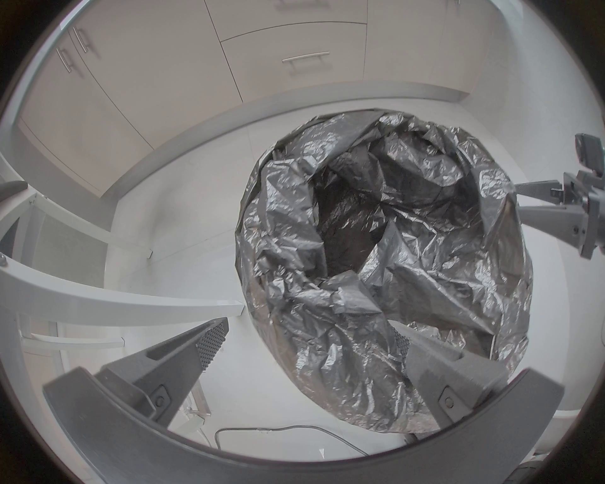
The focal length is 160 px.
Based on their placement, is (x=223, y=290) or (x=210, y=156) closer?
(x=223, y=290)

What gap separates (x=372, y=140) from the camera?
0.11 metres

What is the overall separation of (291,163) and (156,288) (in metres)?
0.53

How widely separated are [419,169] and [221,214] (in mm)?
437

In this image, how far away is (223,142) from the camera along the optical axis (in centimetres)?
53.2

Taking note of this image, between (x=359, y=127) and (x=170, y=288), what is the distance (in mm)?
516

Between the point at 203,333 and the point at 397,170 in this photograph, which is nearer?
the point at 203,333

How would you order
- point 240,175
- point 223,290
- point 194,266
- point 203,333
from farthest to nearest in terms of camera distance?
point 240,175, point 194,266, point 223,290, point 203,333

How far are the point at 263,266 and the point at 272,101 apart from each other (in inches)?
26.37

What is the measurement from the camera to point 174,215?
1.445ft

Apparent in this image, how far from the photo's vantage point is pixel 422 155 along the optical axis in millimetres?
104

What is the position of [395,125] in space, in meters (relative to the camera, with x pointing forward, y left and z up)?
(0.099, -0.073, 0.091)

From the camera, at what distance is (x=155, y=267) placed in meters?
0.39

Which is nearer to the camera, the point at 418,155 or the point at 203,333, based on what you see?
the point at 203,333

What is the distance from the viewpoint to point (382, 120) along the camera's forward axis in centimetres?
10.0

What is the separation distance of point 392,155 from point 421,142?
0.03 metres

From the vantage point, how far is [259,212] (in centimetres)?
9.5

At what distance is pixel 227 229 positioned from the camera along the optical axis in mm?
395

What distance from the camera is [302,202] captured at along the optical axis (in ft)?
0.30

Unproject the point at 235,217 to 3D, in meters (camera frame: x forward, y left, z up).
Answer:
(0.405, 0.173, 0.066)

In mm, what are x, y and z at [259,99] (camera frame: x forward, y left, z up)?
(441, 145, 496)

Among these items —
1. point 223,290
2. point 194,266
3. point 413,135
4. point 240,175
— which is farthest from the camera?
point 240,175

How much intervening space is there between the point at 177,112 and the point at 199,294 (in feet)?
1.88
